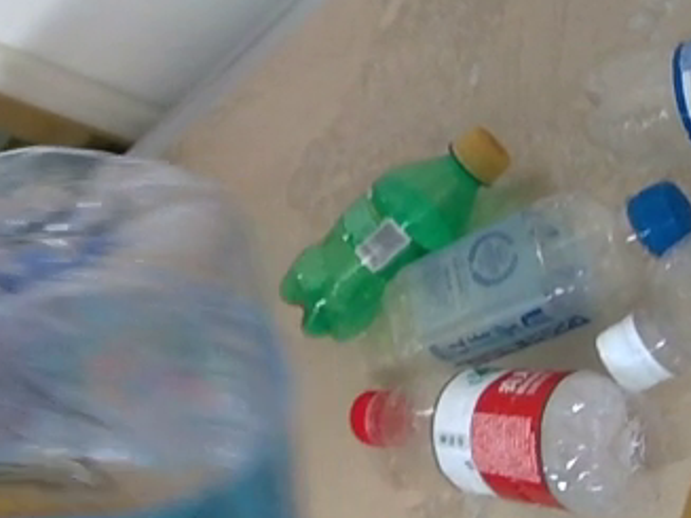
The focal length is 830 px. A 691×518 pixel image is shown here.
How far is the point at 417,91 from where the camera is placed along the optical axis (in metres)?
0.563

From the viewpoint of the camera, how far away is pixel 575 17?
1.594 ft

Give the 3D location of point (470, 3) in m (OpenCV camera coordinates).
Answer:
(0.081, -0.168, 0.546)

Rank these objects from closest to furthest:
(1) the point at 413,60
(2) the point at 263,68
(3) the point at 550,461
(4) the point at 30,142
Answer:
(3) the point at 550,461, (1) the point at 413,60, (2) the point at 263,68, (4) the point at 30,142

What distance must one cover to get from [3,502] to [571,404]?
0.970ft

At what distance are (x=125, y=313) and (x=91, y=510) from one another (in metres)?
0.026

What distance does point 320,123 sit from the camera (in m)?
0.626

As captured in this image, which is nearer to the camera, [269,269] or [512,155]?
[512,155]

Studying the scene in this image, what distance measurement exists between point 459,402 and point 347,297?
11.8 cm

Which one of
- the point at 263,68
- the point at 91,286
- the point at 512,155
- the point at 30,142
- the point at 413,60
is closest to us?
the point at 91,286

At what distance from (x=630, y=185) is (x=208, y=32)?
0.494 metres

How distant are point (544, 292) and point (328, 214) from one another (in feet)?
0.741

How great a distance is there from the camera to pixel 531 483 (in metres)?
0.371

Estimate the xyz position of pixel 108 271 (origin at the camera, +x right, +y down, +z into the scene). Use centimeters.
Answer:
(-3.5, 0.2, 11.9)

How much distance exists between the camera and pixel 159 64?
2.723 feet

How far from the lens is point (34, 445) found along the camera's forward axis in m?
0.106

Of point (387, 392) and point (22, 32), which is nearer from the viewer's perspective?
point (387, 392)

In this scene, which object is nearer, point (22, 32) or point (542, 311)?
point (542, 311)

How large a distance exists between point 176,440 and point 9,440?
22 millimetres

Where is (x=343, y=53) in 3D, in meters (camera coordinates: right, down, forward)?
(-0.002, -0.156, 0.626)

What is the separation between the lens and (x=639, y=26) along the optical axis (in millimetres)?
456

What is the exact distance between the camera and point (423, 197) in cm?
47.0

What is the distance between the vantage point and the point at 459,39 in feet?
1.790
